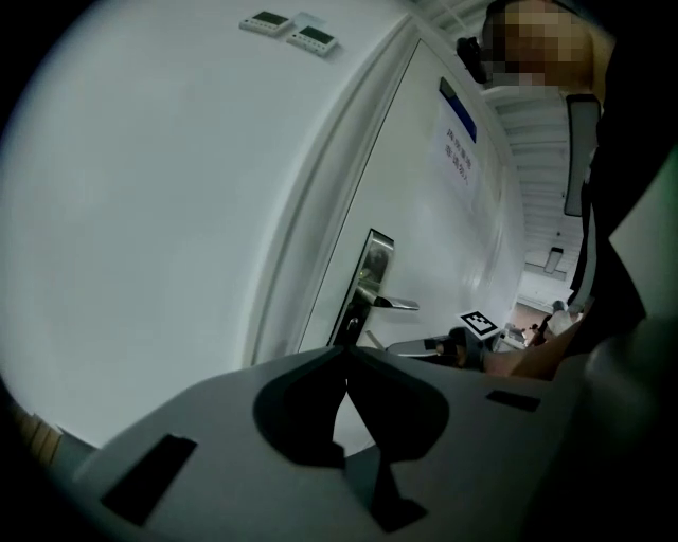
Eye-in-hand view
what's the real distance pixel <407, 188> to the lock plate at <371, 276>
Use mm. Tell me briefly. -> ~219 mm
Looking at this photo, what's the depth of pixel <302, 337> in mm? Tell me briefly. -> Close to 296 mm.
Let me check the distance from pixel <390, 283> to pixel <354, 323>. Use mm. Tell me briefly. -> It comes to 127 mm.
